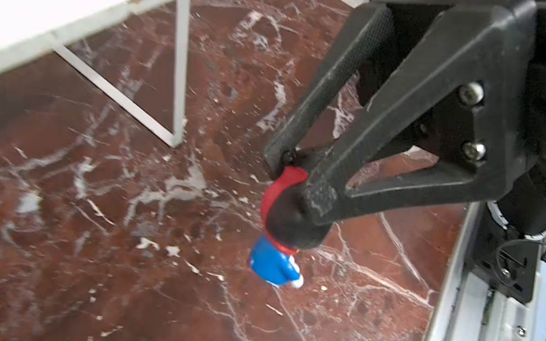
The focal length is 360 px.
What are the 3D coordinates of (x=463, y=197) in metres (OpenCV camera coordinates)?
(0.072, 0.009, 0.134)

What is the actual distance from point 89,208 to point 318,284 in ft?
0.69

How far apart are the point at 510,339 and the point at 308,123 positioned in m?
0.33

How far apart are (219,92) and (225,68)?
4.4 cm

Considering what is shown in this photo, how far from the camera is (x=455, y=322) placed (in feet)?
1.10

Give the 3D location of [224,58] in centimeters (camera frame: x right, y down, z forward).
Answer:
(-6.3, -13.7, 47.6)

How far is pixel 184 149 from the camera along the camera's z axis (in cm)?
37.8

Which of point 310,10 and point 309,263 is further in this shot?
point 310,10

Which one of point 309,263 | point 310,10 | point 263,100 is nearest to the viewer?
point 309,263

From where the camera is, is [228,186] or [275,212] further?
[228,186]

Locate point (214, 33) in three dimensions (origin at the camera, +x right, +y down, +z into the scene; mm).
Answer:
(-79, -176, 501)

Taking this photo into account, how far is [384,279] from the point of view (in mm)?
343

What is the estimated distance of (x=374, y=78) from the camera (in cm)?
16.1

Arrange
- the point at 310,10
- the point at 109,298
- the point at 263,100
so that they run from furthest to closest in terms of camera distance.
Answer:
the point at 310,10 → the point at 263,100 → the point at 109,298

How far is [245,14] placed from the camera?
54.7 cm

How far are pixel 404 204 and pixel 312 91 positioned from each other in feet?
0.18

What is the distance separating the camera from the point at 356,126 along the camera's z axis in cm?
11.8

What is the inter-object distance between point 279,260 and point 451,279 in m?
0.29

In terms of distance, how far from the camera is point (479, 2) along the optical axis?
113 mm

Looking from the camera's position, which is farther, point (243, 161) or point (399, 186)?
point (243, 161)

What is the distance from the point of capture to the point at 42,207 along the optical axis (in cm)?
30.9

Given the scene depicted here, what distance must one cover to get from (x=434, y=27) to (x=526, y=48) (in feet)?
0.09

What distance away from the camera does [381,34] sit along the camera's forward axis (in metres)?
0.15
